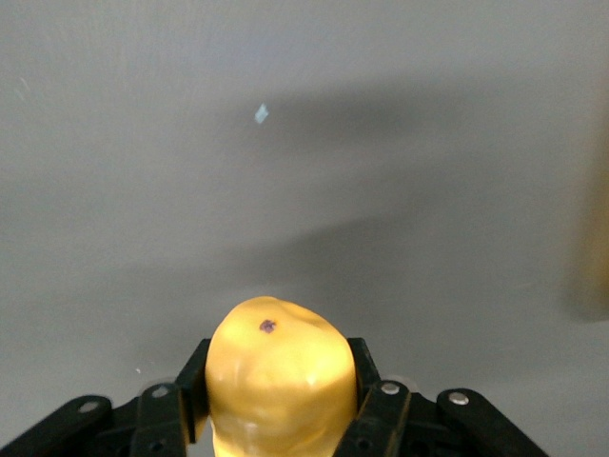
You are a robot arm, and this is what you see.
I want to know how far pixel (589, 21) is from the camera.
209 millimetres
Tell me the distance between the camera and the potato @ (277, 382).
121 millimetres
Find the distance between pixel (584, 75) and the camera.
222 millimetres
How far from the camera would you say pixel (434, 23) is?
203 millimetres
Camera-to-pixel (209, 298) range?
268 millimetres
Quick one: pixel (518, 249) or pixel (416, 20), which is farther out from the camera?
pixel (518, 249)
